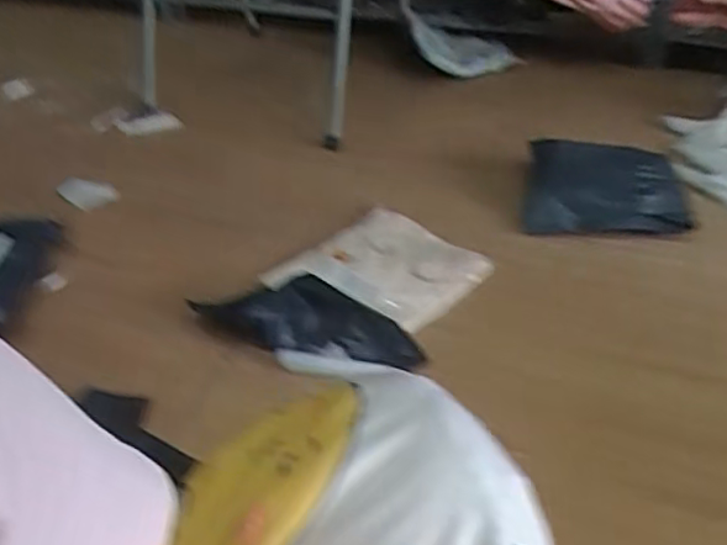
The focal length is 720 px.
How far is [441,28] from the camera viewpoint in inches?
68.19

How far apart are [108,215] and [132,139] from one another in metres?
0.207

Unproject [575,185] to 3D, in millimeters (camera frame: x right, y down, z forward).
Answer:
(334, -137, 1130)

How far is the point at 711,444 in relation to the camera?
810 millimetres

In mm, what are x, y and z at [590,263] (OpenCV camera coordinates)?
(331, -13, 1046)

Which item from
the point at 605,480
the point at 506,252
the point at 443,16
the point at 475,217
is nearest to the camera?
the point at 605,480

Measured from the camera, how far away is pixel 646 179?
3.596 feet

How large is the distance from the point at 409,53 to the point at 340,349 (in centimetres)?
98.5

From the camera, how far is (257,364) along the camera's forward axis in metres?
0.900

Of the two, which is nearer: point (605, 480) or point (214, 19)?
point (605, 480)

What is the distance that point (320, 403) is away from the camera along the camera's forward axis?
49.5 centimetres

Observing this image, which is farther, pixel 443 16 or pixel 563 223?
pixel 443 16

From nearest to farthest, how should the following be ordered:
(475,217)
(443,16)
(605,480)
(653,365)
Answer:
(605,480), (653,365), (475,217), (443,16)

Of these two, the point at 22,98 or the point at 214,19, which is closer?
the point at 22,98

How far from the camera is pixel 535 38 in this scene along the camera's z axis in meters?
1.616

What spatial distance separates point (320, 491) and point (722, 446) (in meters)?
0.579

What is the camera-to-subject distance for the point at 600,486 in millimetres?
762

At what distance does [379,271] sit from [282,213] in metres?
0.245

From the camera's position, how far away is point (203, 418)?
0.859 metres

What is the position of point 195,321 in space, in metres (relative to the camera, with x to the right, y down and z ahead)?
(-0.222, 0.065, 0.950)

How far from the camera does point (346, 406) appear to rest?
1.529 feet

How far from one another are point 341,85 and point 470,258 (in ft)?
2.483

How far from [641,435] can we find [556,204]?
42.5 cm
